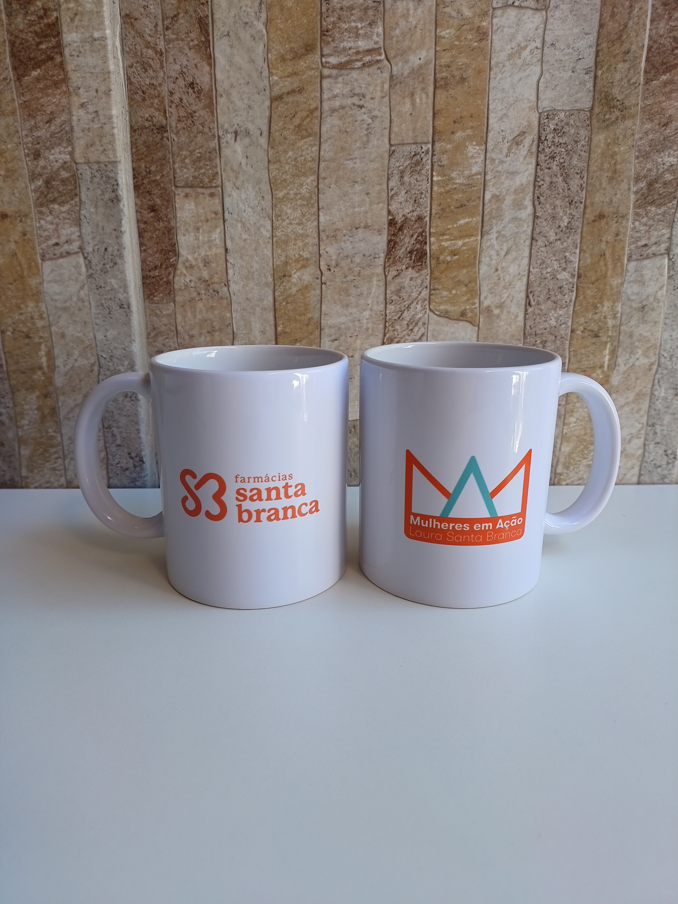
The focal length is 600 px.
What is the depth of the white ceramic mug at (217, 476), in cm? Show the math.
Endpoints: (76, 469), (346, 469)
Actual size ≈ 11.8 cm
Size in pixels = 346 - 76 = 270 px
Distance = focal length * actual size / size in pixels = 600 * 11.8 / 270 = 26.2 cm
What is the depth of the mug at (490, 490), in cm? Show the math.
Endpoints: (489, 343), (489, 606)
Actual size ≈ 11.6 cm
Size in pixels = 606 - 343 = 263 px
Distance = focal length * actual size / size in pixels = 600 * 11.6 / 263 = 26.5 cm
